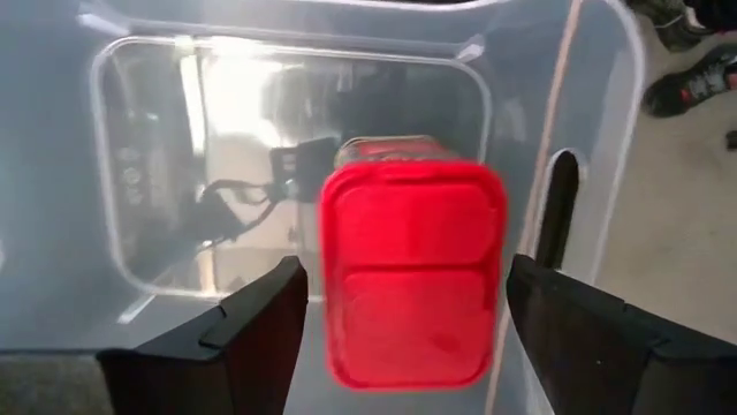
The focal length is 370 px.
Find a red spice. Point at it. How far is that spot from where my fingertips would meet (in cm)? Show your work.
Where the fingertips would meet: at (406, 279), depth ≈ 11.0 cm
Red spice: at (412, 271), depth ≈ 10.2 cm
Forward = object depth − fingertip depth = 10.2 − 11.0 = -0.8 cm
Right of the fingertips ≈ 0.1 cm
Down from the fingertips ≈ -0.4 cm
Distance = √(forward² + right² + down²) = √((-0.8)² + 0.1² + (-0.4)²) = 0.9 cm
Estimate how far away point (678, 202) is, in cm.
21.4
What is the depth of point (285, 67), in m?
0.177
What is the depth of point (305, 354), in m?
0.208
